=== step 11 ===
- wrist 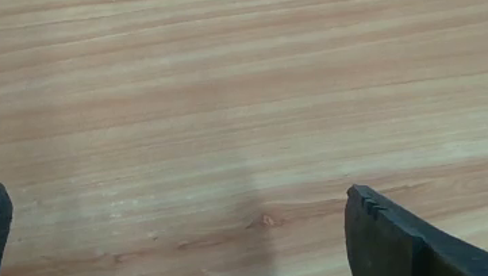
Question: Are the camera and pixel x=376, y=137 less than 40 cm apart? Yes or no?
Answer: Yes.

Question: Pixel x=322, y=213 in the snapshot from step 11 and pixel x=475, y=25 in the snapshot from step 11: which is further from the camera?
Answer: Pixel x=475, y=25 in the snapshot from step 11.

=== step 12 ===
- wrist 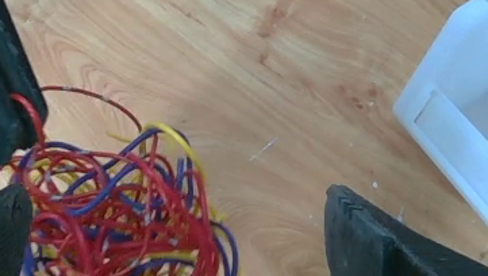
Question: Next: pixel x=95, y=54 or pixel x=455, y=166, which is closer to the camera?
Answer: Pixel x=455, y=166.

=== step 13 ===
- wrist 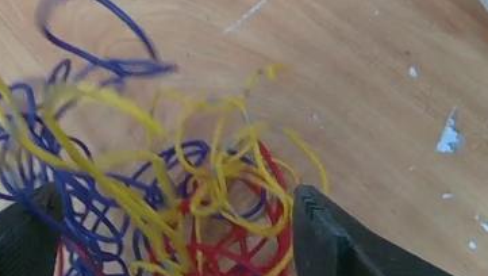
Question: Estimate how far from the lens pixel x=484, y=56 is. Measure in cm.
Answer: ~21.9 cm.

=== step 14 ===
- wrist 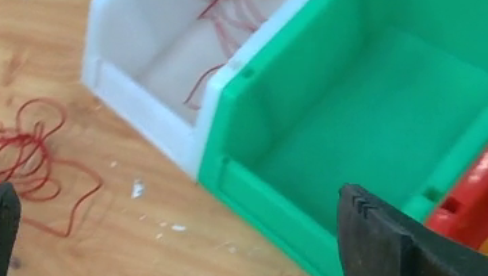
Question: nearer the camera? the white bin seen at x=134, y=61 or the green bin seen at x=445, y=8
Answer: The green bin.

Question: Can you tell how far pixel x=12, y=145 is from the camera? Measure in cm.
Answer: ~42.7 cm.

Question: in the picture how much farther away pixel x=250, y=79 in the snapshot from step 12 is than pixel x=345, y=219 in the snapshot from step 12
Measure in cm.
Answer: ~26.1 cm.

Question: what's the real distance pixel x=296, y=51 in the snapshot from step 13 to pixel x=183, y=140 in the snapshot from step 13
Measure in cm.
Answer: ~5.8 cm.

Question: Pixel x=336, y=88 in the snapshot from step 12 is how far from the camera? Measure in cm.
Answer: ~36.5 cm.

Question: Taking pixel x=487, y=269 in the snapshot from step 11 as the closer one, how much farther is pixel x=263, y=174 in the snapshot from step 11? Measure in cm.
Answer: ~11.9 cm.

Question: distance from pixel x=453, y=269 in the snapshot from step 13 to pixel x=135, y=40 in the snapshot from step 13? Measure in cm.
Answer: ~15.5 cm.

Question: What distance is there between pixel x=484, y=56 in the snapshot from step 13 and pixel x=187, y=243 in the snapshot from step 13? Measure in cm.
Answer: ~12.8 cm.

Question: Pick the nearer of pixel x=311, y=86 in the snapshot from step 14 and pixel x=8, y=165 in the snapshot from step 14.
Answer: Pixel x=311, y=86 in the snapshot from step 14.

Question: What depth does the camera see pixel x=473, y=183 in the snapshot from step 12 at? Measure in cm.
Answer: ~27.9 cm.

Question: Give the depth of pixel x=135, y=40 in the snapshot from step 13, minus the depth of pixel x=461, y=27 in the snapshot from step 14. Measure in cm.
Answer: -9.7 cm.

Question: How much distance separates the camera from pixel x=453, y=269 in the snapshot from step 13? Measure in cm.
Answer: ~20.1 cm.

